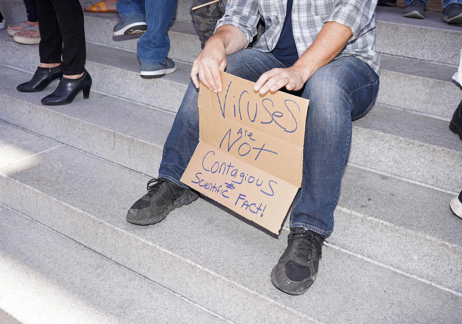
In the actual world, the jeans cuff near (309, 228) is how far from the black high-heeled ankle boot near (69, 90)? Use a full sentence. Measured point to point, the jeans cuff near (309, 228) and the black high-heeled ankle boot near (69, 90) are 150.0 cm apart.
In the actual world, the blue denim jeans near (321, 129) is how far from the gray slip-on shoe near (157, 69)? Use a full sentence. Measured point to point, the blue denim jeans near (321, 129) and the gray slip-on shoe near (157, 69) are 110.9 cm apart.
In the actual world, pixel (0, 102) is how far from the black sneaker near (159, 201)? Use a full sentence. Measured point to point, pixel (0, 102) and the black sneaker near (159, 201) are 132.9 cm apart.
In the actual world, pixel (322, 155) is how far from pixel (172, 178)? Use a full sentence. Measured point to point, pixel (322, 155) and pixel (172, 178) are 61.1 cm apart.
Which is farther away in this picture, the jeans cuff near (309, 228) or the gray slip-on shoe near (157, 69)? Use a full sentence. In this photo, of the jeans cuff near (309, 228) and the gray slip-on shoe near (157, 69), the more distant one is the gray slip-on shoe.
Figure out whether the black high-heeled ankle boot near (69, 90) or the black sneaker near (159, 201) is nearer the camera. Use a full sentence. For the black sneaker near (159, 201) versus the black high-heeled ankle boot near (69, 90), closer to the camera is the black sneaker.
